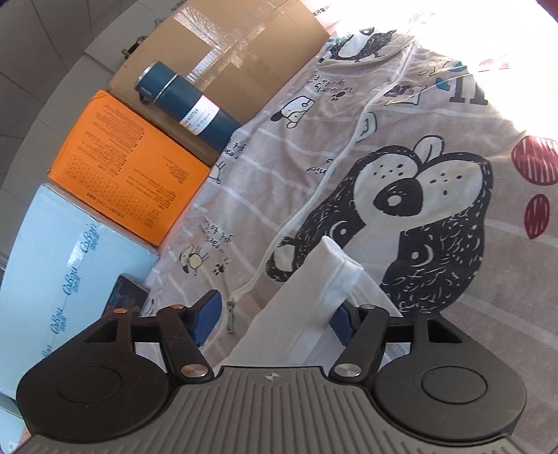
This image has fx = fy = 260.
Estimate the true distance between the spot at <224, 343> and the cartoon-dog sheet at <279, 182>. roughly 17.0 centimeters
whats closer to the camera the cartoon-dog sheet at <279, 182> or the spot at <382, 252> the spot at <382, 252>
Taking 14 centimeters as the threshold, is the spot at <271, 378> beyond it from the camera? (Y/N) N
